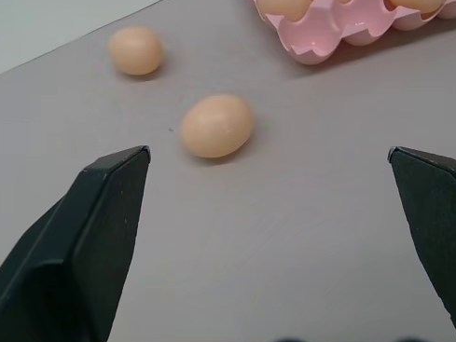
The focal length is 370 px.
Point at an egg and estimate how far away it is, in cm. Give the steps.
Location: (217, 127)
Opposite edges: (181, 126), (254, 126)
Span in the image = 254 - 181 = 73 px
Real span ~ 4.5 cm
Depth = focal length * real span / span in the image = 370 * 4.5 / 73 = 22.8 cm
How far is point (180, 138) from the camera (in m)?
0.252
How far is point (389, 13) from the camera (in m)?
0.284
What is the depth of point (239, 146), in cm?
23.2
